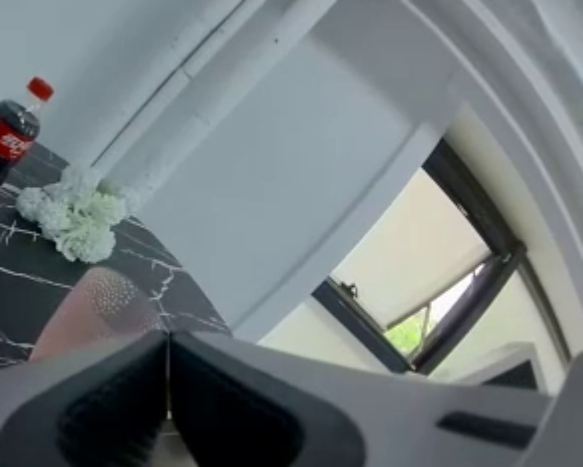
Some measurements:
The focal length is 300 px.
<question>I want to know how far point column 302, row 296 is from the camera. (Unit: cm)</question>
<answer>111.7</answer>
<question>From the camera, how far is point column 52, row 122, in cm?</question>
<answer>72.1</answer>
<question>Which one is farther, camera-wise: point column 408, row 4 or point column 186, row 320?</question>
<answer>point column 408, row 4</answer>
